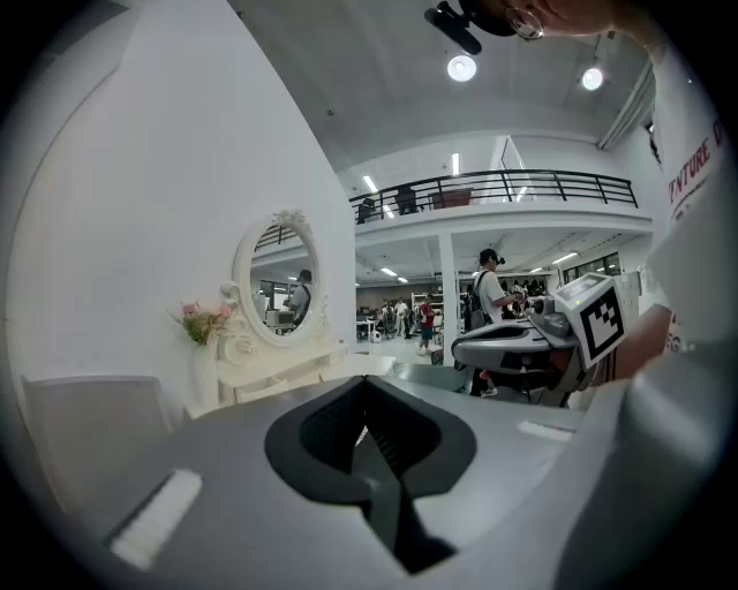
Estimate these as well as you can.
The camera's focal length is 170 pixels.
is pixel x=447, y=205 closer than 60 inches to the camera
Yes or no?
No
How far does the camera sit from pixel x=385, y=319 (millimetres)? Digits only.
5845
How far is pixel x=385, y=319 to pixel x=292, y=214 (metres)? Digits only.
5.30
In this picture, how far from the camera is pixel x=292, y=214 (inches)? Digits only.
33
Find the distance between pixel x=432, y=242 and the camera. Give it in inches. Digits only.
133
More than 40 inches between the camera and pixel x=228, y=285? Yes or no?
No
